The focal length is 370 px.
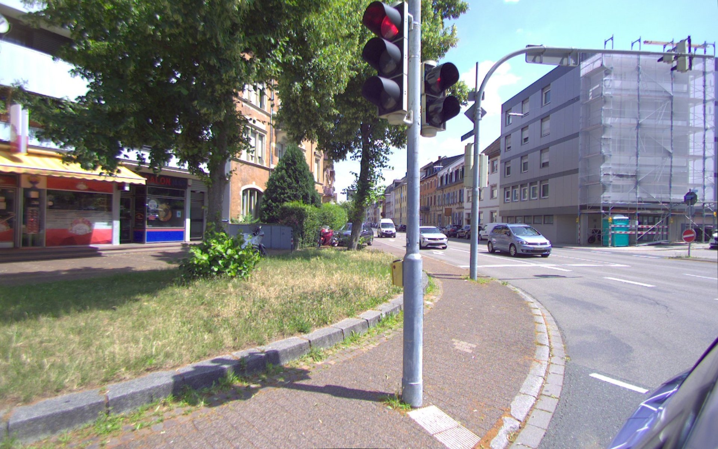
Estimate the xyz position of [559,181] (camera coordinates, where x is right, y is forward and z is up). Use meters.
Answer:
(17.39, 31.44, 3.16)

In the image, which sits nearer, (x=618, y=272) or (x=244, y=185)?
(x=618, y=272)

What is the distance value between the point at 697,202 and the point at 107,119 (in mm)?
32785

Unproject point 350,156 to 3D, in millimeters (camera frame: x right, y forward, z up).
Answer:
(-145, 14321, 2360)

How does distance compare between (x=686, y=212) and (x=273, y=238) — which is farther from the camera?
(x=686, y=212)

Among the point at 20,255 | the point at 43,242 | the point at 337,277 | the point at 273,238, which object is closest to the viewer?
the point at 337,277

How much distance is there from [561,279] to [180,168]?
1056 centimetres

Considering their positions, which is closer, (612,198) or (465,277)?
(465,277)

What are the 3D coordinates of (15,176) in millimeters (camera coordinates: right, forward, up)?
(-12075, 13231, 1483)

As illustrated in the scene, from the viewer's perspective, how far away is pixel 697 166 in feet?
87.6

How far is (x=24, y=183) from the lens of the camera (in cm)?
1315

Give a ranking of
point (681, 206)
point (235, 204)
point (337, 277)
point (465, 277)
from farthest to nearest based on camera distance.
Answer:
point (681, 206)
point (235, 204)
point (465, 277)
point (337, 277)

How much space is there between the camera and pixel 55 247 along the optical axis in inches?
537

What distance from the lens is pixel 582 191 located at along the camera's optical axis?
92.5ft

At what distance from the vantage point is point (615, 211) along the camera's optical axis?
2867cm

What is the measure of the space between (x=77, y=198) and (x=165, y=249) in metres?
4.44

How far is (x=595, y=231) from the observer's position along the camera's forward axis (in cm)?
2958

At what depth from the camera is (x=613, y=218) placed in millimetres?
25932

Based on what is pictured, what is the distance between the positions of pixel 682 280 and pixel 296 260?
10455 mm

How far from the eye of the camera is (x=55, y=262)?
12.1m

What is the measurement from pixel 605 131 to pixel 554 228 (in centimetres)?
899

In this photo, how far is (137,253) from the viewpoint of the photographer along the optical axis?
15091 millimetres

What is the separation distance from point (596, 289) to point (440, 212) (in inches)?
2327
